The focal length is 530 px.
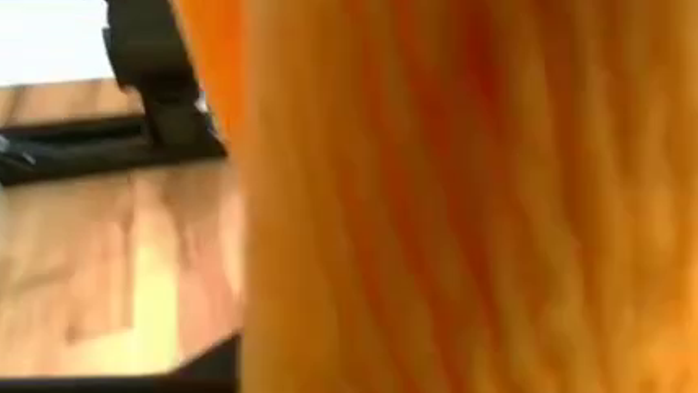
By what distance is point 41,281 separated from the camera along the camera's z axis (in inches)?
17.65

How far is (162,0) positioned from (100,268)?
219 mm

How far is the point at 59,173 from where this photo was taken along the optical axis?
533 mm

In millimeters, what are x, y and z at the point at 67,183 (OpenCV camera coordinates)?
(-258, -13, 533)

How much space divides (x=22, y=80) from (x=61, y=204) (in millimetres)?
229

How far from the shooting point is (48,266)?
1.507ft

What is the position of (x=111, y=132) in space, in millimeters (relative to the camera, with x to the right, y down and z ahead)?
(-228, -63, 552)

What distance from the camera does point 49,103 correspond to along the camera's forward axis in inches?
24.20

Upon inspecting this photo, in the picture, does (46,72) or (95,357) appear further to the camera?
(46,72)

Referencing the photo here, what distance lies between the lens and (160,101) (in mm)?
503

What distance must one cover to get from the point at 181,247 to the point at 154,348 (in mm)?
96

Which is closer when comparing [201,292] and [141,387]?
[141,387]

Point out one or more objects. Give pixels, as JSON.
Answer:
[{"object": "towel", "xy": [512, 162]}]

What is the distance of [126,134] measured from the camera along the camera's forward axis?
0.552m

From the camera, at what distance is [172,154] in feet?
1.788

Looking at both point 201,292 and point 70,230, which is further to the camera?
point 70,230

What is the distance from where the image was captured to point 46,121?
0.565m

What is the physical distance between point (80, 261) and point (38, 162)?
0.125 metres
